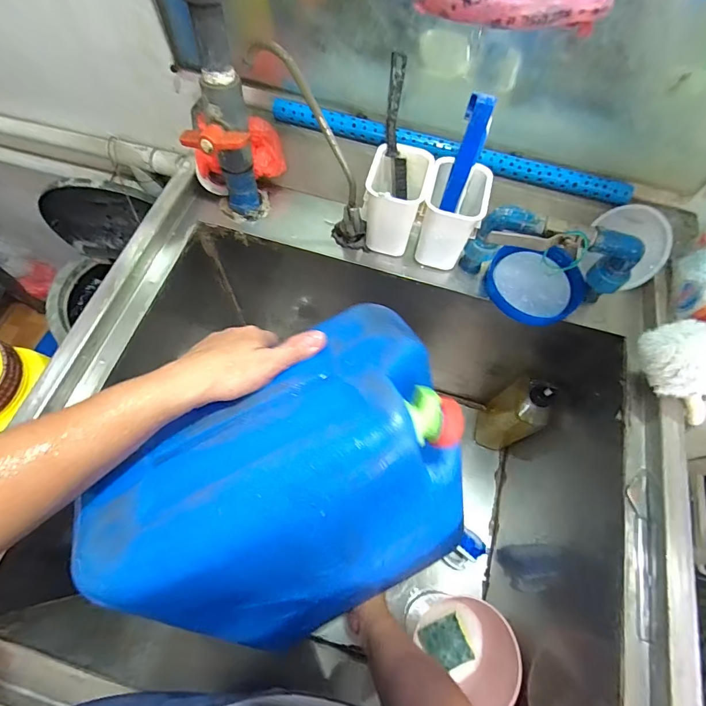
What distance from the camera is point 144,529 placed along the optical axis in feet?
0.931

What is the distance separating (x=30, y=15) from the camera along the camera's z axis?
566 mm

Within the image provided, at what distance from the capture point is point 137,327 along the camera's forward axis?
50.8 cm

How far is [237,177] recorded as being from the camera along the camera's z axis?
54.2 centimetres

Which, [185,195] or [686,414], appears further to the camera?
[185,195]

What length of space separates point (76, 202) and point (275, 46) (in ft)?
1.739

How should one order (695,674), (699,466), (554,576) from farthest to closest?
1. (554,576)
2. (699,466)
3. (695,674)

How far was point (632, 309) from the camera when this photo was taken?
22.34 inches

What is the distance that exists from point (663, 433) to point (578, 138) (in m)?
0.399

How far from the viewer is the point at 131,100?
67.3cm

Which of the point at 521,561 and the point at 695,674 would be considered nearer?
the point at 695,674

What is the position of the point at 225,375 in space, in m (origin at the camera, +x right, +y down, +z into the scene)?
(-0.101, 0.018, 0.315)

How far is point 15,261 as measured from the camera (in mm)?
1380

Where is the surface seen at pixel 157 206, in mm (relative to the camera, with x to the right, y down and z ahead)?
(-270, -202, 549)

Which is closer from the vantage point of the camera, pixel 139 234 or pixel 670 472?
pixel 670 472

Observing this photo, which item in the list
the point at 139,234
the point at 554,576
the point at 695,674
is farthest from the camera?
the point at 554,576

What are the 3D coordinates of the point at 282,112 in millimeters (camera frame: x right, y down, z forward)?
(-98, -333, 552)

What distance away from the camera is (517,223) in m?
0.463

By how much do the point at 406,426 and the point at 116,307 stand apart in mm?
404

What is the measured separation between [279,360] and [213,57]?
0.347 meters

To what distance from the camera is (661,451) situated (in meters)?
0.451

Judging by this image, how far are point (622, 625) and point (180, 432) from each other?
0.473 meters

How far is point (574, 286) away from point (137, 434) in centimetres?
53.4
